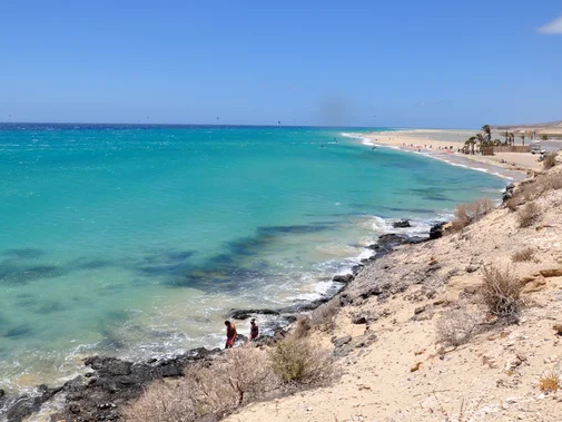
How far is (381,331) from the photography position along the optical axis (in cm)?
1099

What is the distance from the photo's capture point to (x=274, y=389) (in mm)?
8009

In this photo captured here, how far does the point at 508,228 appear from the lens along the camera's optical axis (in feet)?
50.6

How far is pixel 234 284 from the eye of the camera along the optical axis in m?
18.3

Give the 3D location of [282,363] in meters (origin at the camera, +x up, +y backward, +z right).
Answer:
(-2.54, -8.26, 0.02)

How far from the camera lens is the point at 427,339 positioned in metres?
9.19

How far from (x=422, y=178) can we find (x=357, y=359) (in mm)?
44182

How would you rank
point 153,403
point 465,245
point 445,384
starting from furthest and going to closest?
point 465,245, point 153,403, point 445,384

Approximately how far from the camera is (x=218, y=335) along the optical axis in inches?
560

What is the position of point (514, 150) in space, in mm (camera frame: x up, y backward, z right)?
(8714, -73400, 33884)

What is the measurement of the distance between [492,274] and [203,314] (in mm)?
9342

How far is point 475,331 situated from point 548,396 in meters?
2.63

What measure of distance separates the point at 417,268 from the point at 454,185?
108 feet

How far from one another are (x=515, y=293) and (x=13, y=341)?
1259 centimetres

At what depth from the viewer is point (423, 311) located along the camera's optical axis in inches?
436

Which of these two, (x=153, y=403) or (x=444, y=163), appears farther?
(x=444, y=163)

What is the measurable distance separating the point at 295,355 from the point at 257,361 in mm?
840

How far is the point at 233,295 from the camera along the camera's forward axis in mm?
17197

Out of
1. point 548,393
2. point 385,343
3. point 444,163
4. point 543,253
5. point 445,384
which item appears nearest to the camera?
point 548,393

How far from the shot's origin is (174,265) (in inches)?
798

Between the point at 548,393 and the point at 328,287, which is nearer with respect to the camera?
the point at 548,393

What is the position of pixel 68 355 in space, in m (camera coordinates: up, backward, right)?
(-3.81, -12.83, -5.59)

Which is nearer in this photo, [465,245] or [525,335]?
[525,335]
